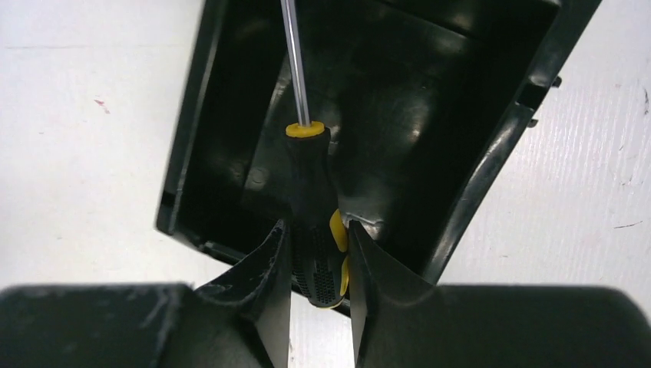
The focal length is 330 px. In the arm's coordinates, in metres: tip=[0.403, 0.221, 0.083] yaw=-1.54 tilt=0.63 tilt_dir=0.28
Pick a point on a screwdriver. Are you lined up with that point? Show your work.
Screwdriver: at (317, 230)
Going straight down, the gripper lands at: (322, 226)
Offset right in the picture ≈ 0.001 m
Offset up in the picture ≈ 0.007 m
Picture right, in the arm's axes = (cos(yaw), sin(yaw)) = (cos(-1.54), sin(-1.54)) = (0.031, -1.000)
Picture up, in the arm's axes = (-sin(yaw), cos(yaw)) = (1.000, 0.031)
Move = offset right * picture right + offset up * picture up = 0.001 * (0.031, -1.000) + 0.007 * (1.000, 0.031) = (0.007, -0.001) m
Goal = tip + move = (0.403, 0.221) + (0.007, -0.001) = (0.410, 0.220) m
Length of the move = sqrt(0.007^2 + (-0.001)^2) = 0.007 m
Lined up (within 0.02 m)? 0.007 < 0.02, so yes
